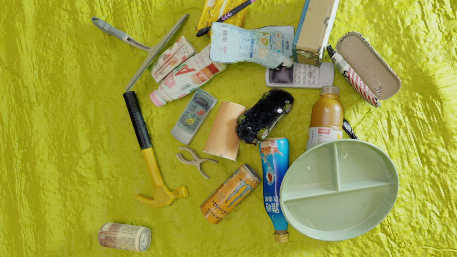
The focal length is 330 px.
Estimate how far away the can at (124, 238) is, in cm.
79.3
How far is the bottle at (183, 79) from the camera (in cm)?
77.4
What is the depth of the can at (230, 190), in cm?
73.0
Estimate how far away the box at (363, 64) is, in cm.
66.5
